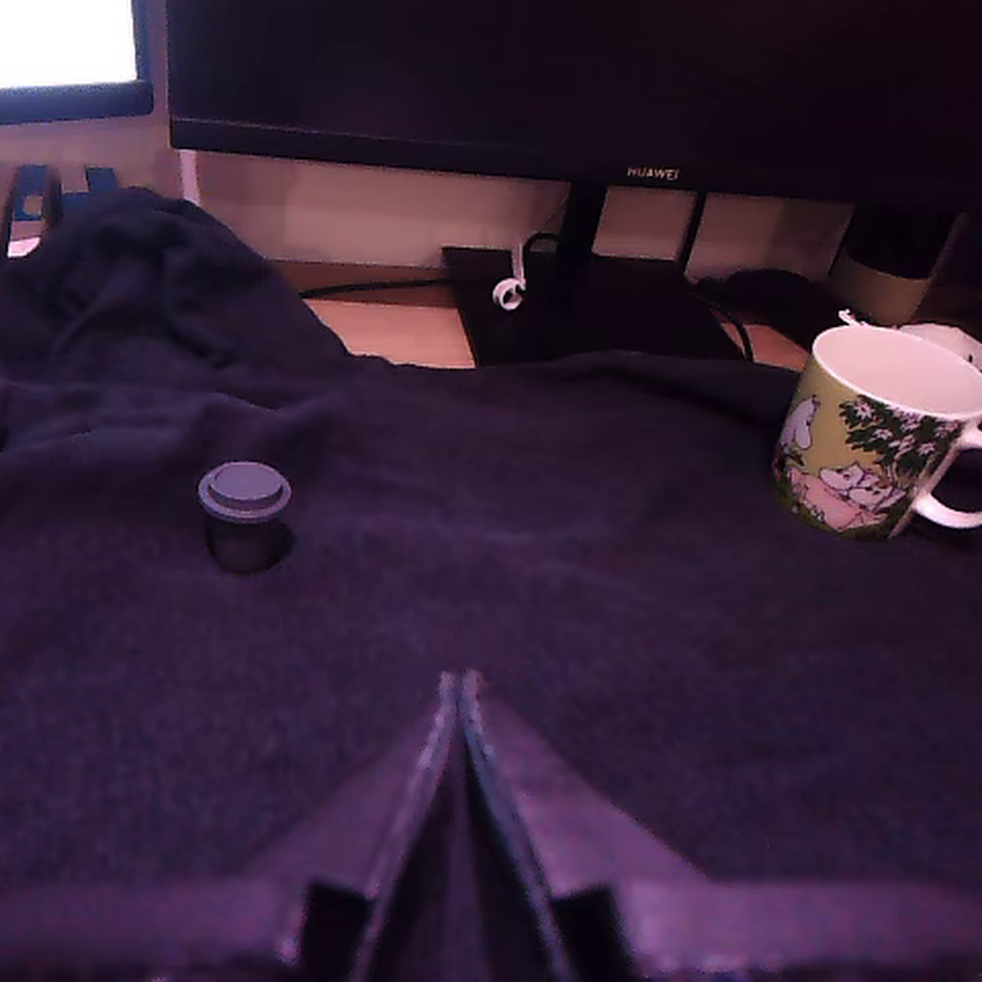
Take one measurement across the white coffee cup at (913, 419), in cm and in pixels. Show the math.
True span ≈ 10.2 cm
Opposite edges: (873, 536), (940, 345)
Apparent span = √((940 − 873)² + (536 − 345)²) = 202 px
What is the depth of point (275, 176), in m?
0.629
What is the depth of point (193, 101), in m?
0.469
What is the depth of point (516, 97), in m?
0.494
